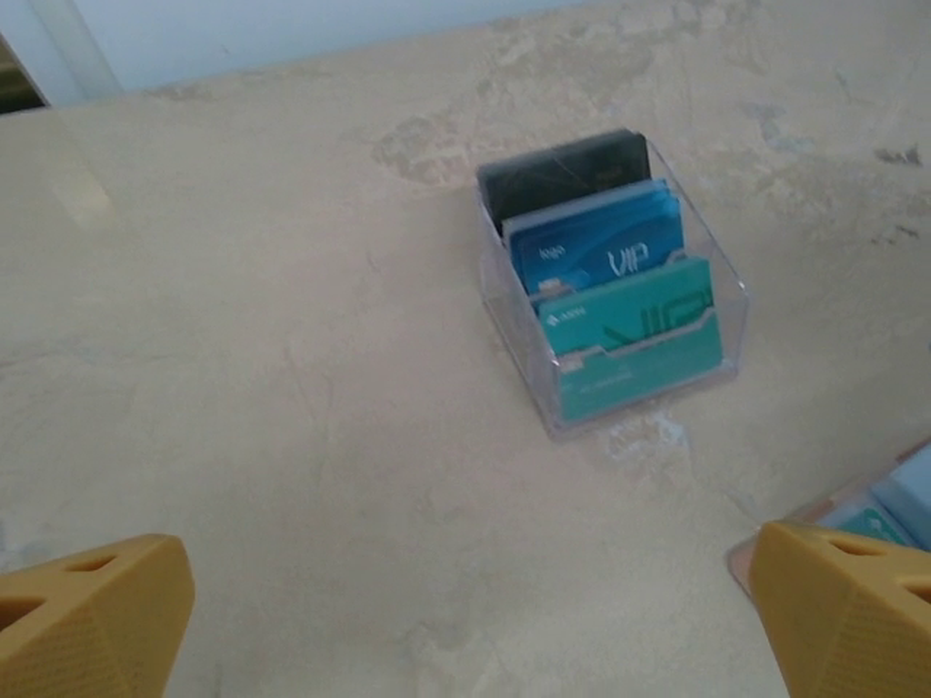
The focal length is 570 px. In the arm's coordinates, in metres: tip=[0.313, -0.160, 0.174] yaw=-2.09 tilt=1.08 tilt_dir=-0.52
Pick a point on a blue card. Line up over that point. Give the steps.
Blue card: at (597, 247)
Going straight down, the gripper lands at: (465, 667)
Gap right in the image: about 0.064 m
Gap up in the image: about 0.172 m
Image right, in the arm's axes = (cos(yaw), sin(yaw)) = (cos(-2.09), sin(-2.09)) = (-0.496, -0.868)
Image up, in the arm's axes = (-sin(yaw), cos(yaw)) = (0.868, -0.496)
Move = gap right * image right + gap up * image up = 0.064 * (-0.496, -0.868) + 0.172 * (0.868, -0.496) = (0.118, -0.141) m
Target = tip + move = (0.313, -0.160) + (0.118, -0.141) = (0.431, -0.301) m
Distance to move = sqrt(0.118^2 + (-0.141)^2) = 0.184 m
Lined up to begin with (within 0.02 m)? 0.184 >= 0.02, so no
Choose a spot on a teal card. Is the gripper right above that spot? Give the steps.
Teal card: at (634, 330)
Going straight down, the gripper lands at: (465, 667)
Gap right in the image: about 0.081 m
Gap up in the image: about 0.137 m
Image right, in the arm's axes = (cos(yaw), sin(yaw)) = (cos(-2.09), sin(-2.09)) = (-0.496, -0.868)
Image up, in the arm's axes = (-sin(yaw), cos(yaw)) = (0.868, -0.496)
Move = gap right * image right + gap up * image up = 0.081 * (-0.496, -0.868) + 0.137 * (0.868, -0.496) = (0.079, -0.138) m
Target = tip + move = (0.313, -0.160) + (0.079, -0.138) = (0.392, -0.298) m
Distance to move = sqrt(0.079^2 + (-0.138)^2) = 0.159 m
Lined up (within 0.02 m)? 0.159 >= 0.02, so no
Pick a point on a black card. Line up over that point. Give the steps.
Black card: at (566, 169)
Going straight down, the gripper lands at: (465, 667)
Gap right in the image: about 0.051 m
Gap up in the image: about 0.208 m
Image right, in the arm's axes = (cos(yaw), sin(yaw)) = (cos(-2.09), sin(-2.09)) = (-0.496, -0.868)
Image up, in the arm's axes = (-sin(yaw), cos(yaw)) = (0.868, -0.496)
Move = gap right * image right + gap up * image up = 0.051 * (-0.496, -0.868) + 0.208 * (0.868, -0.496) = (0.155, -0.147) m
Target = tip + move = (0.313, -0.160) + (0.155, -0.147) = (0.468, -0.307) m
Distance to move = sqrt(0.155^2 + (-0.147)^2) = 0.214 m
Lined up to begin with (within 0.02 m)? 0.214 >= 0.02, so no
